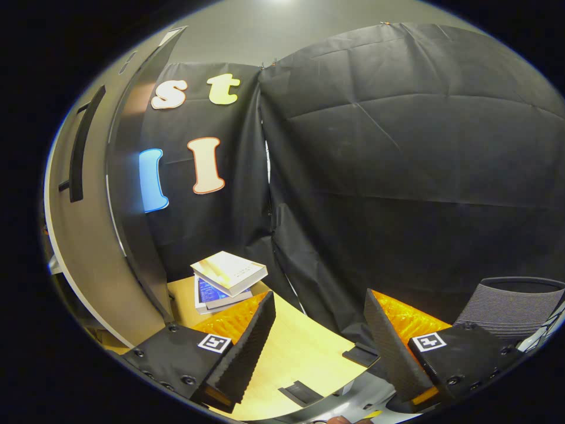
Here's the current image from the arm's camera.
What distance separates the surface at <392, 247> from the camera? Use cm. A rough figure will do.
53 centimetres
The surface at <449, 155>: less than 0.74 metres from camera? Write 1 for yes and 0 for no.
1
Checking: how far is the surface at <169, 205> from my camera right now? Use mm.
730 millimetres
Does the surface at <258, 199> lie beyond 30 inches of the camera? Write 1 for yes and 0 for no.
1
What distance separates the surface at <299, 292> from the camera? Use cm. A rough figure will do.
98 centimetres
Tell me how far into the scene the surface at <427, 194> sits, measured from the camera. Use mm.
402 millimetres
